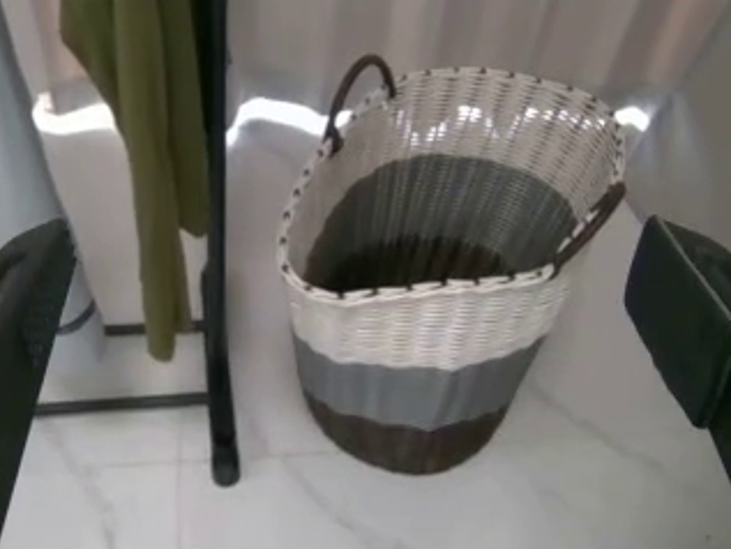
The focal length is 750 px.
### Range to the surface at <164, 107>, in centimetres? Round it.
63 centimetres

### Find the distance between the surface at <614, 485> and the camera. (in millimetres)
1149 millimetres

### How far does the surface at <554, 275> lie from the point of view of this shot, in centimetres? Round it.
78 centimetres

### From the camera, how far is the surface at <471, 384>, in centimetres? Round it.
89 centimetres

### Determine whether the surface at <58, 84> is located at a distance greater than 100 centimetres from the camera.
yes

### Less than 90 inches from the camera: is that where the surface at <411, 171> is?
yes

